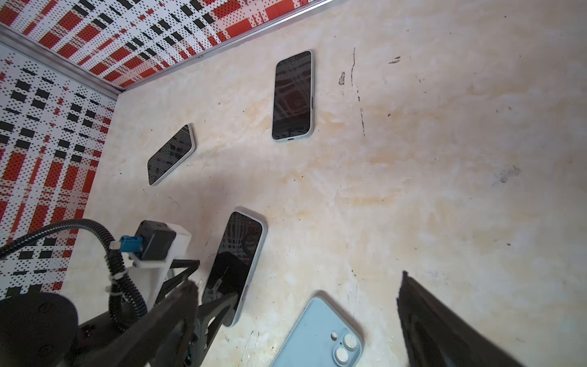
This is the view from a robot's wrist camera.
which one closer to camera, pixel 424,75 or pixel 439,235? pixel 439,235
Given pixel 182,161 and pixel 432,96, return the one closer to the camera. pixel 432,96
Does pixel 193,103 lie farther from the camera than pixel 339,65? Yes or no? yes
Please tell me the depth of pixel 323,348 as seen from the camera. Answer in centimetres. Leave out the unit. 24.3
